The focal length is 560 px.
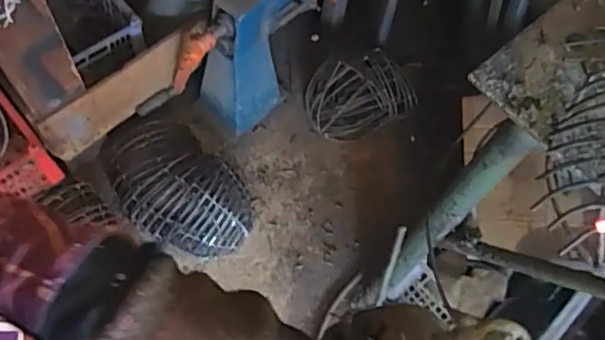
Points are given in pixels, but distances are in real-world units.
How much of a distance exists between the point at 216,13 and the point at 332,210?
23.19 inches

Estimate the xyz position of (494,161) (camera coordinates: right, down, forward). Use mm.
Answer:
(255, -14, 748)

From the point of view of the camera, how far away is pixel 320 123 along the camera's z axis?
1578mm

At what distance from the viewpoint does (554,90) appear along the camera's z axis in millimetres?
612

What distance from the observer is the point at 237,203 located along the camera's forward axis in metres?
1.362

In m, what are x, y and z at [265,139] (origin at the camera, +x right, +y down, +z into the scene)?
(-0.106, -0.091, 1.594)

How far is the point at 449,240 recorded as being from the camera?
96.1 centimetres

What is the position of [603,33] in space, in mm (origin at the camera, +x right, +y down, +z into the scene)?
(366, -167, 664)

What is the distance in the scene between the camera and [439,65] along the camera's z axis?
1.928 metres

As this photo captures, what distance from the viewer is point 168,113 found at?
149.8 centimetres

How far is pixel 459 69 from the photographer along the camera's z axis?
186.1 cm

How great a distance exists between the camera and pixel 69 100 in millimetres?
1269

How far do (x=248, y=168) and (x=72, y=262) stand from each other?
1.215 metres

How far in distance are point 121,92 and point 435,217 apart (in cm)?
82.2

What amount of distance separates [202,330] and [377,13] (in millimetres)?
1459

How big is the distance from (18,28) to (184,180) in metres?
0.490

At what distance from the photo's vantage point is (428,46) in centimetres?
194.6

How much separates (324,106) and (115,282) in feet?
4.209
